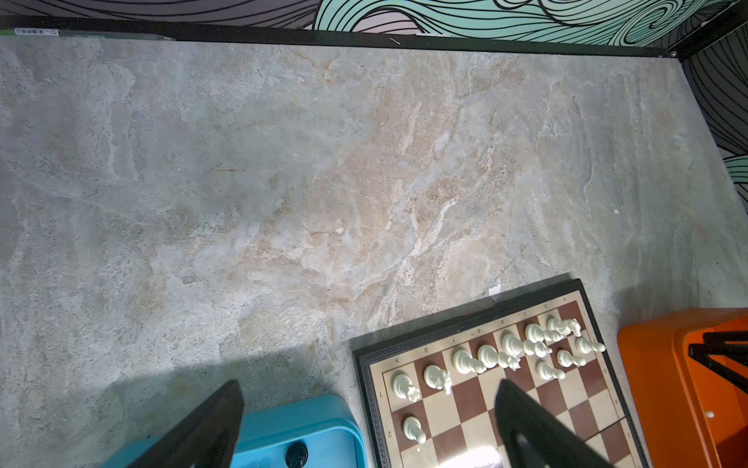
Identify which of the white pawn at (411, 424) and the board at (583, 398) is farther from the gripper's fingertips. The board.
From the camera's view, does the blue tray at (318, 421) sit left or right of the gripper? Left.
Is 2.8 cm of forward travel enough to carry the fingertips beyond the point where they line up with the blue tray at (318, 421)? No.
